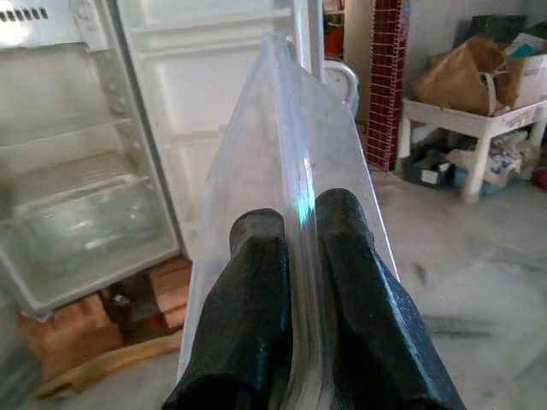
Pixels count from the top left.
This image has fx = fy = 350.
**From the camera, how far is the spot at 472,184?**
The spot at 472,184 sits about 1.438 m away.

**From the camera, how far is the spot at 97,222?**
The spot at 97,222 sits about 0.961 m away.

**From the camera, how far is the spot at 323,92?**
The spot at 323,92 sits about 0.160 m away.

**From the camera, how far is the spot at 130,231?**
The spot at 130,231 sits about 1.017 m away.

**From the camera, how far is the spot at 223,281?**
The spot at 223,281 sits about 0.071 m away.

